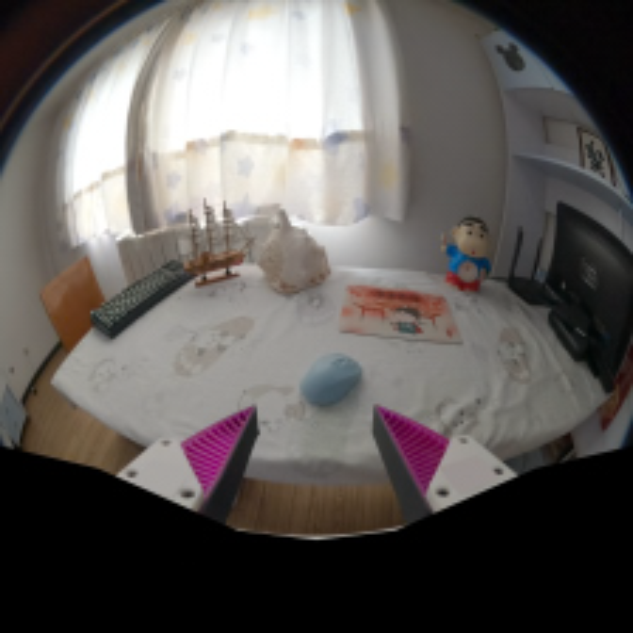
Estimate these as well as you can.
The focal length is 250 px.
### the pale blue computer mouse how wide
I need it in mm.
61mm

### distance the model sailing ship at (213, 247) and the cartoon figurine at (470, 264)
I need it in mm.
704mm

### The pale blue computer mouse and the cartoon figurine at (470, 264): which one is nearer to the camera?
the pale blue computer mouse

